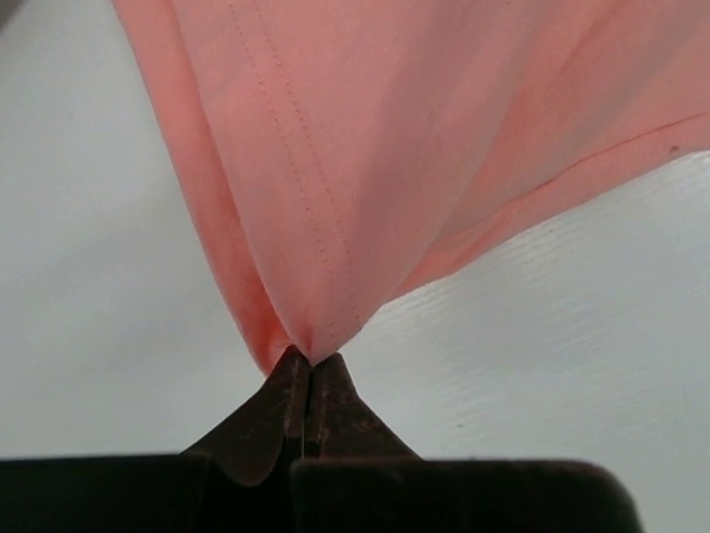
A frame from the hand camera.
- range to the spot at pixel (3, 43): 191 millimeters
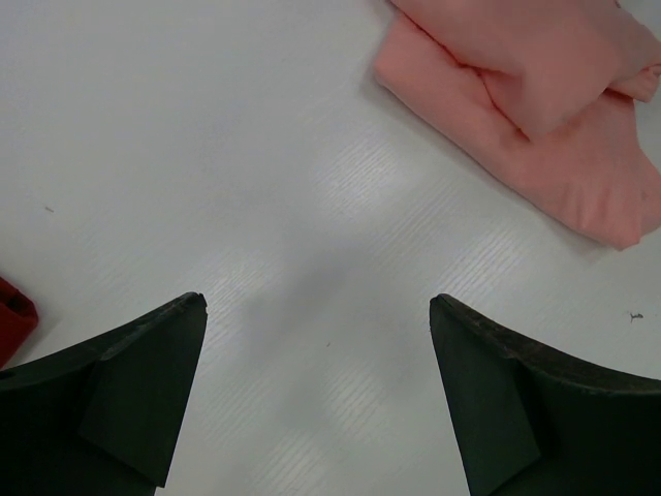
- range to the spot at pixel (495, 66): 291 millimeters
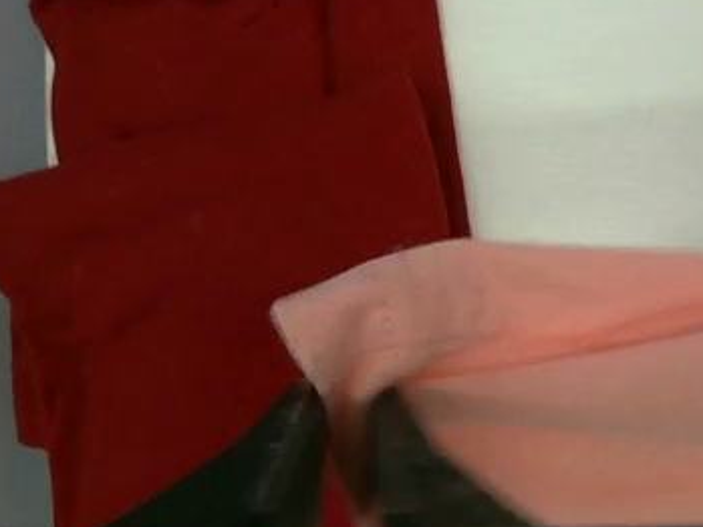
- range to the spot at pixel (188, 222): 322 millimeters
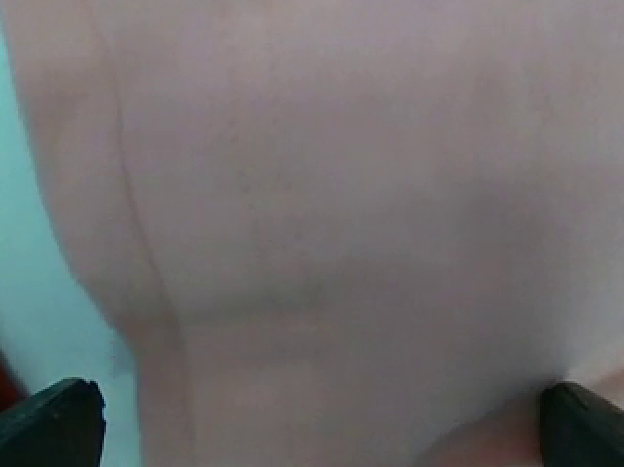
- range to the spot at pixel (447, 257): 140 millimeters
